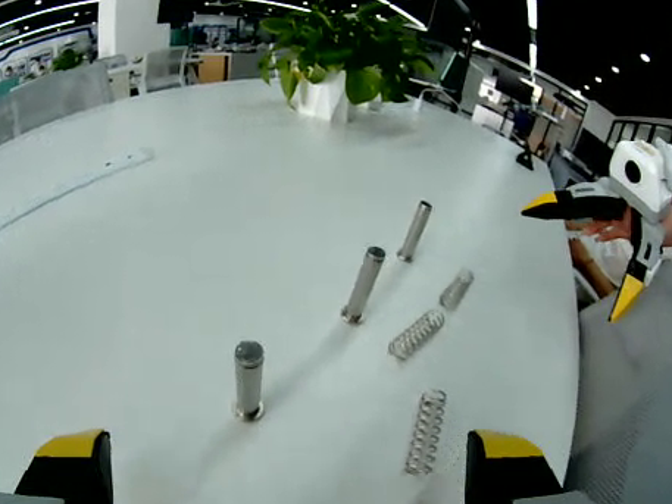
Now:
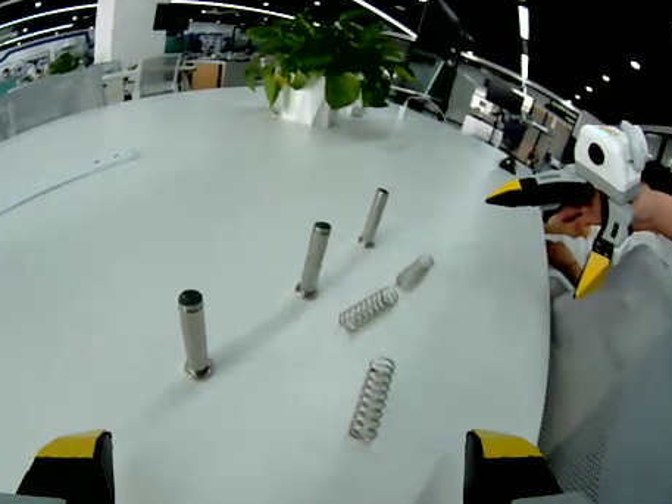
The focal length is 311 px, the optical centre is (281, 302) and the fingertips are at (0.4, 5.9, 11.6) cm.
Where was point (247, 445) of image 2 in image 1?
[307, 489]
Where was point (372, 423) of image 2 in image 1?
[427, 459]
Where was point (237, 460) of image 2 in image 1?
out of view
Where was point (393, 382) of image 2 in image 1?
[444, 414]
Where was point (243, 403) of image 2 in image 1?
[299, 444]
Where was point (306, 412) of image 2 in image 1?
[363, 450]
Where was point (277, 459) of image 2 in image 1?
[336, 501]
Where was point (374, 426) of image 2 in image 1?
[428, 462]
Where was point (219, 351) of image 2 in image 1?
[270, 387]
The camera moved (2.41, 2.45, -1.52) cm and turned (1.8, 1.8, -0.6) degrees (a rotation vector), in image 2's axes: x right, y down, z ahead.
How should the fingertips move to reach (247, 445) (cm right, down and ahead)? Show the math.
In image 1: (307, 489)
Lens distortion: too large to triangulate
Depth: about 14.7 cm
Right of the camera: about -1.7 cm
Down from the camera: about 7.4 cm
From the fingertips = (right, down, depth) - fingertips = (-1.7, 7.4, 14.7) - (0.4, 5.9, 11.6) = (-2.1, 1.5, 3.1) cm
Between the fingers? no
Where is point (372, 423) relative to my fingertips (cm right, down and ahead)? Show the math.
In image 1: (427, 459)
Lens distortion: too large to triangulate
Depth: about 16.3 cm
Right of the camera: about 5.2 cm
Down from the camera: about 7.0 cm
From the fingertips = (right, down, depth) - fingertips = (5.2, 7.0, 16.3) - (0.4, 5.9, 11.6) = (4.8, 1.1, 4.7) cm
Between the fingers? no
